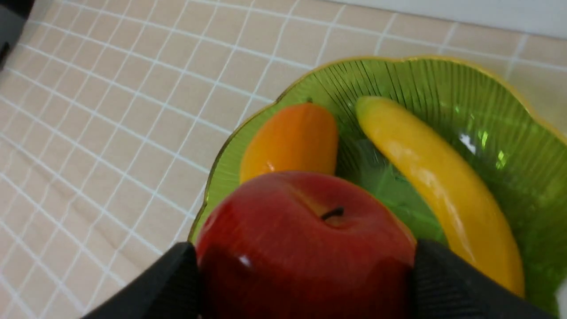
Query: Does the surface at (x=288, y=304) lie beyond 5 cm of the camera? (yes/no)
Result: Yes
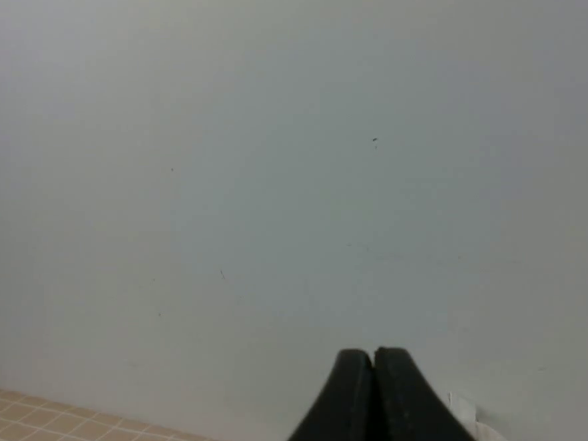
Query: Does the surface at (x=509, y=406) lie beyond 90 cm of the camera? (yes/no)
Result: No
